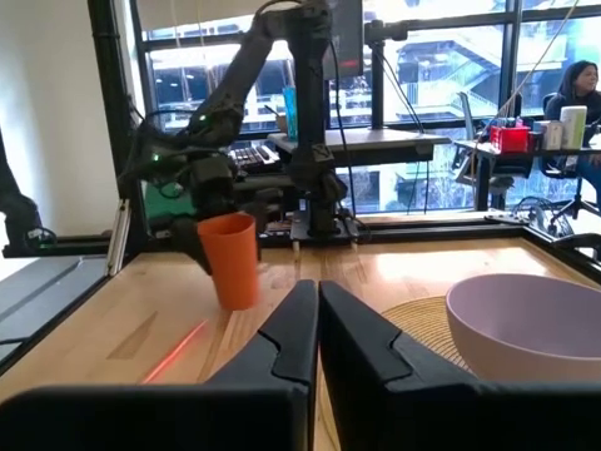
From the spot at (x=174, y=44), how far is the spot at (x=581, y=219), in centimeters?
324.8 cm.
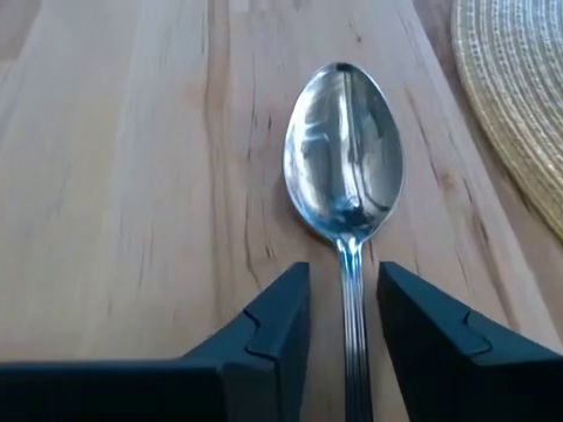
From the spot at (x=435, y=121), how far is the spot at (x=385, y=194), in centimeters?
4.4 cm.
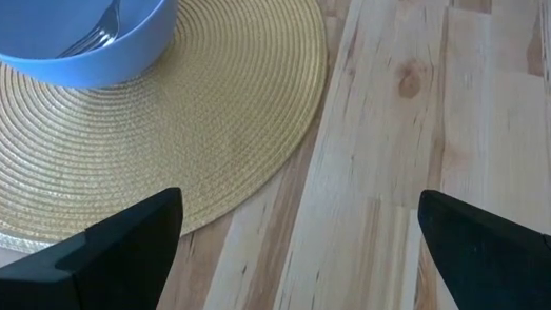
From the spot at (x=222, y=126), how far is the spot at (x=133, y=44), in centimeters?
9.0 cm.
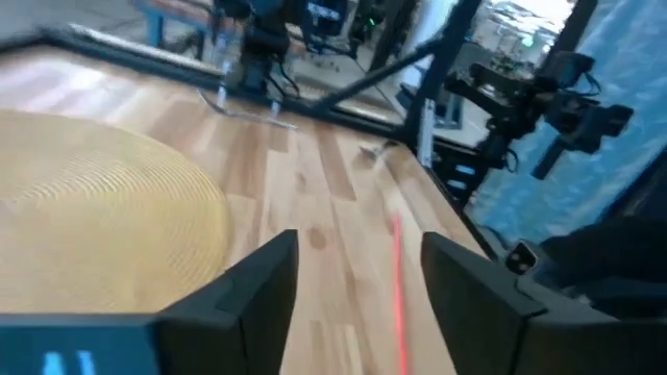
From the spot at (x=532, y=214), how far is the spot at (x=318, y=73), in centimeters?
272.7 cm.
